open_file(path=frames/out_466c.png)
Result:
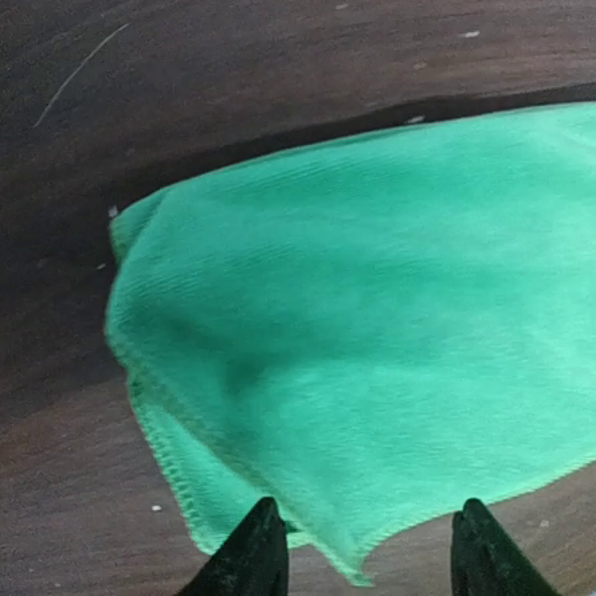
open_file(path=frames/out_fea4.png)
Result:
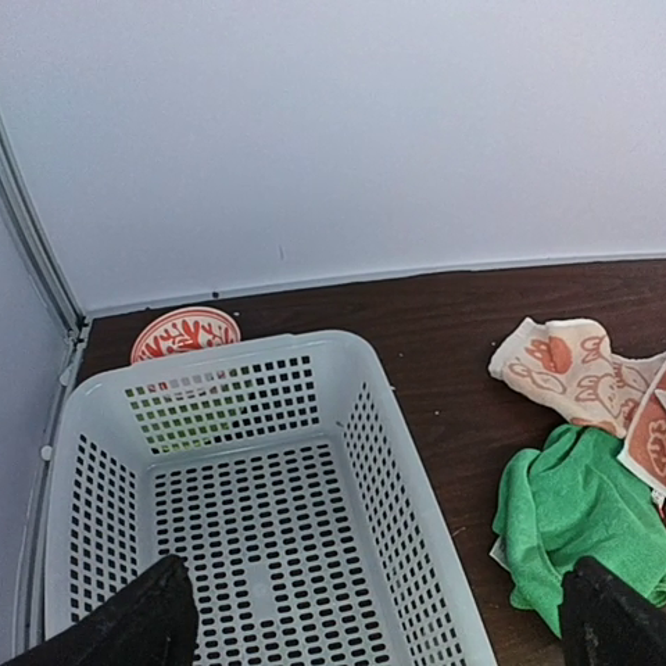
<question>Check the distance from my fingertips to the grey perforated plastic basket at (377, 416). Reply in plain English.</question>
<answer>Something like 10.2 in.</answer>
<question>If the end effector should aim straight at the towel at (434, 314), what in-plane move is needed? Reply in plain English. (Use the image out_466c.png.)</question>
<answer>0.9 in to the right and 0.5 in up, then it's aligned.</answer>
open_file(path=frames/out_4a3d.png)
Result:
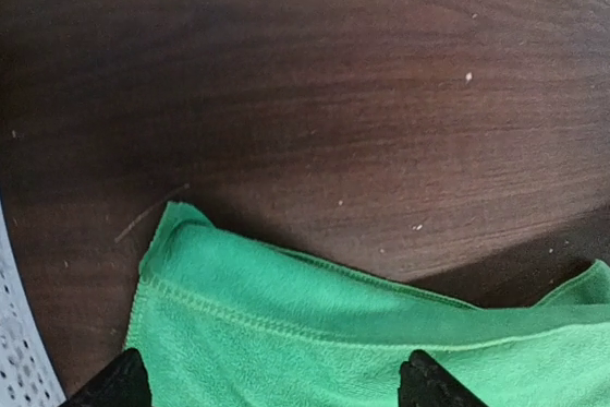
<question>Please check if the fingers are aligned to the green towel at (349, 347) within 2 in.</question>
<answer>no</answer>
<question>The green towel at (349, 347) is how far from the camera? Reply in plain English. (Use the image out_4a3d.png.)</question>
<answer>Somewhere near 7.2 in.</answer>
